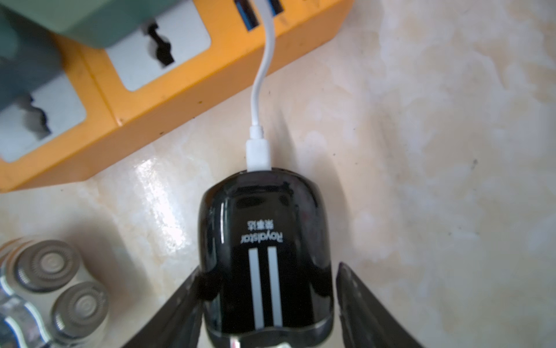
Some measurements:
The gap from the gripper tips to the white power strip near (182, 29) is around four inches.
